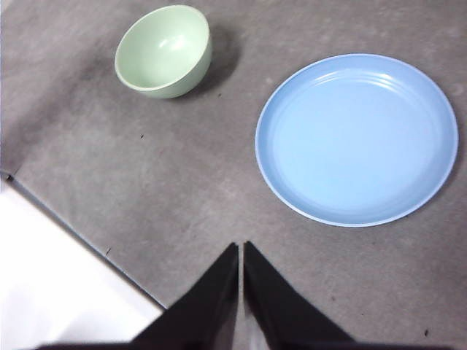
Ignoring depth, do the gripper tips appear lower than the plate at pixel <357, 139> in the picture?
Yes.

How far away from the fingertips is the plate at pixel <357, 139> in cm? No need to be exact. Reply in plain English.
From the end effector fingertips to the plate at pixel <357, 139> it is 28 centimeters.

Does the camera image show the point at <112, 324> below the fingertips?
Yes.

